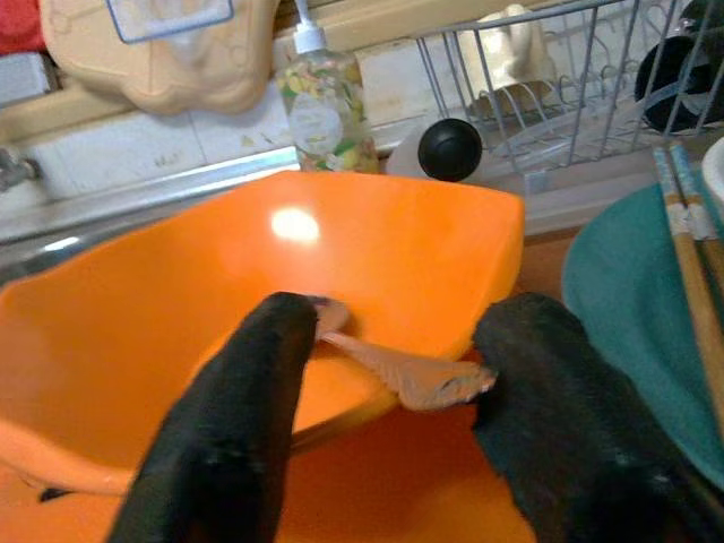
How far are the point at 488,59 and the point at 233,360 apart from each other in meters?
0.42

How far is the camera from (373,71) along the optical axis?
1.737 ft

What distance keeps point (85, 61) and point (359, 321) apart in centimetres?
52.2

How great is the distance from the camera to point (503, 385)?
0.08m

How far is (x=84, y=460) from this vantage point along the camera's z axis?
0.372 ft

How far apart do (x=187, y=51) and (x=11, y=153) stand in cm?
28.8

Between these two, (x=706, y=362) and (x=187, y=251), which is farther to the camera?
(x=187, y=251)

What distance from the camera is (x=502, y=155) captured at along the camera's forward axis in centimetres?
35.6

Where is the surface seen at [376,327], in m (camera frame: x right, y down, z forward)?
(0.008, 0.029, 0.221)

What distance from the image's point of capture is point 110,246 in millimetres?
223

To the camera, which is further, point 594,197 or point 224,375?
point 594,197

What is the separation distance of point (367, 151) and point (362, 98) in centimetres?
5.0

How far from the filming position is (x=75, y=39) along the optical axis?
0.52 meters

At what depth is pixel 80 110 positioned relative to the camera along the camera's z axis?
0.57 meters

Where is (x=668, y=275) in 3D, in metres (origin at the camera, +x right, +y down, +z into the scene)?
(0.124, 0.003, 0.181)

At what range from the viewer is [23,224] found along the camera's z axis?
60.4 centimetres

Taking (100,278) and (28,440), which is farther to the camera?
(100,278)
